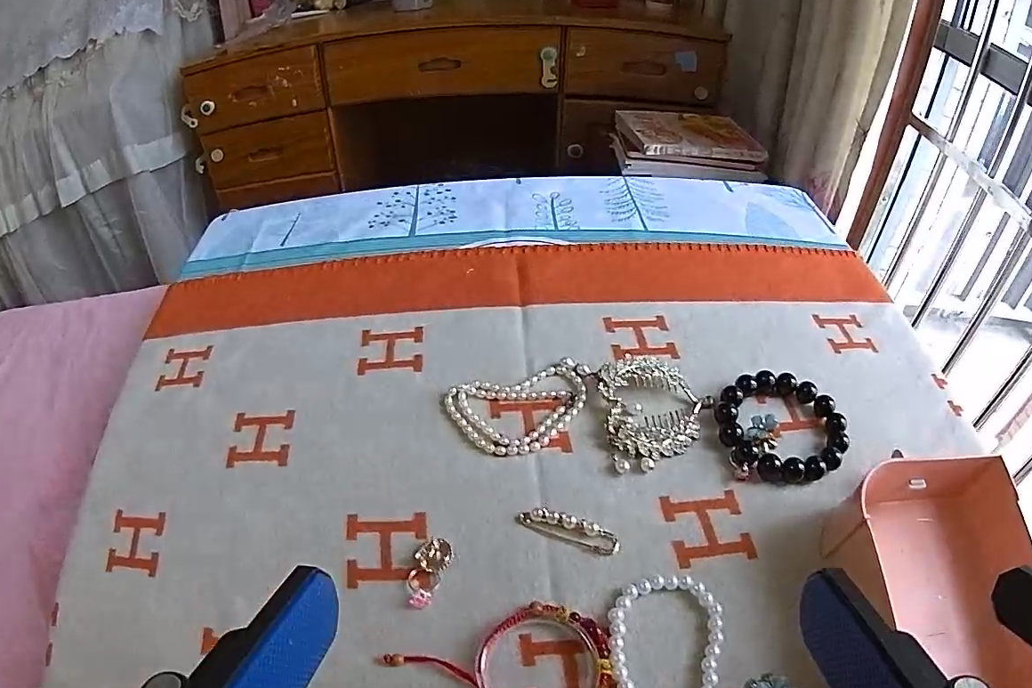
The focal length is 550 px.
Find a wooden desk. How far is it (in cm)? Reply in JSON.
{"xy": [461, 72], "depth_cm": 93.5}
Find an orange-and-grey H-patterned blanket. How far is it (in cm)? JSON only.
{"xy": [283, 384], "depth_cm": 34.0}
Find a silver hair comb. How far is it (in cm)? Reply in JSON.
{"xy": [649, 415], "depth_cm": 33.6}
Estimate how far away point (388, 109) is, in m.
1.135
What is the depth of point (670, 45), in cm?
91.2
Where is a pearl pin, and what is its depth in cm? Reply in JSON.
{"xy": [568, 530], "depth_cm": 28.6}
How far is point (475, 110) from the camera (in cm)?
112.9
